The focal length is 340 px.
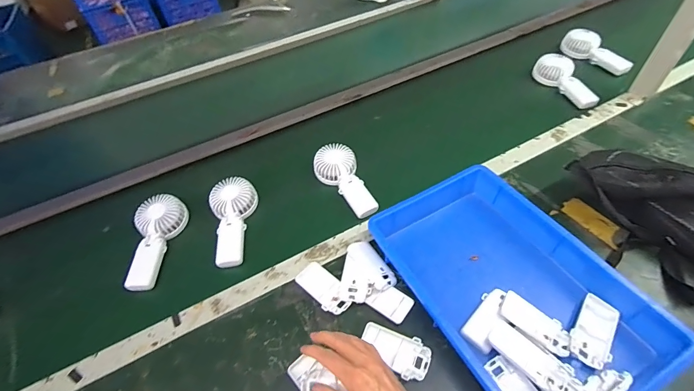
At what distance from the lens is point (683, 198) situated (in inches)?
21.01

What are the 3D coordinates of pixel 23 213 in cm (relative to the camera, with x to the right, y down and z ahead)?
(-70.0, 3.8, 73.1)

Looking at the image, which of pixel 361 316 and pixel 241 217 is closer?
pixel 361 316

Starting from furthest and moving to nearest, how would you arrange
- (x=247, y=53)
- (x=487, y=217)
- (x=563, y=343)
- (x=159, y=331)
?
(x=247, y=53)
(x=487, y=217)
(x=159, y=331)
(x=563, y=343)

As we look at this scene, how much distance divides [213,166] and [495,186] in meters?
0.607

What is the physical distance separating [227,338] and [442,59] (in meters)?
0.932

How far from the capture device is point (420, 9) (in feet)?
4.403

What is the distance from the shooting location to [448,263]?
550mm

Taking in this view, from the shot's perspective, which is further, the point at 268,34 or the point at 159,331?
the point at 268,34

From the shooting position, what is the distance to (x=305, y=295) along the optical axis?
54.8 cm

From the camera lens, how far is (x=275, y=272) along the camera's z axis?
1.879 ft

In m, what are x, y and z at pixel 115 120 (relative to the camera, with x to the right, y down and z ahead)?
(-0.713, -0.232, 1.043)

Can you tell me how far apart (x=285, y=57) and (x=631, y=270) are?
1.190 metres

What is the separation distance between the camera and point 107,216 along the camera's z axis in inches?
27.47

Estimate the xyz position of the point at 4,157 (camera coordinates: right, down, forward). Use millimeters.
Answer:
(-917, -101, 906)

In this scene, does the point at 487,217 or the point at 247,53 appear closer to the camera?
the point at 487,217

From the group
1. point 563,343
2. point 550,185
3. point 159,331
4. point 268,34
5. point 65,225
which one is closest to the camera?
point 563,343

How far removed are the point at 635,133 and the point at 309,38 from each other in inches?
41.00

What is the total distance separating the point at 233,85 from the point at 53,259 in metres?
0.760

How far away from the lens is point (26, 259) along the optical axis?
690 mm

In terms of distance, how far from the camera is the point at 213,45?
4.010 feet

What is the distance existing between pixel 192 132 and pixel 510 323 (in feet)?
3.642

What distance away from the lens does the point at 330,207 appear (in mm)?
671
